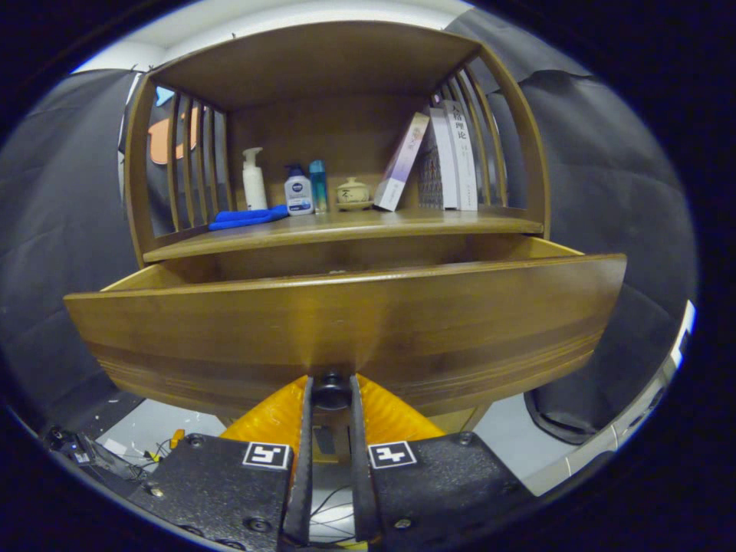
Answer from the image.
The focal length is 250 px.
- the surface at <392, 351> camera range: 139 mm
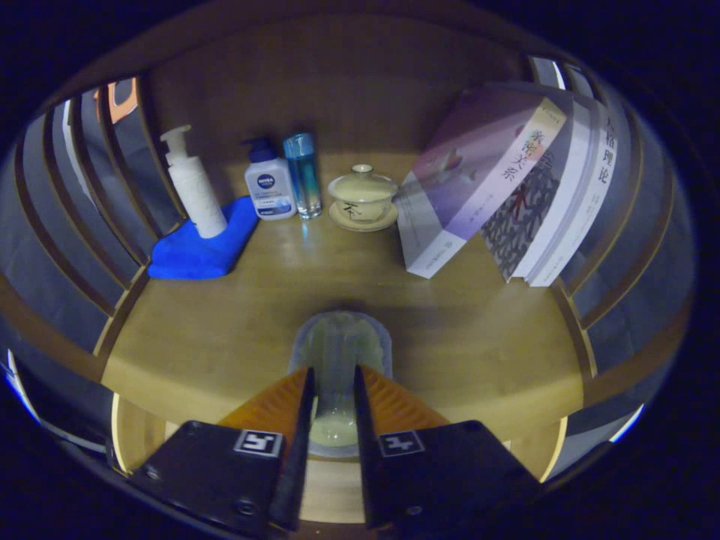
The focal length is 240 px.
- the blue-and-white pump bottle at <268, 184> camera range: 264 mm
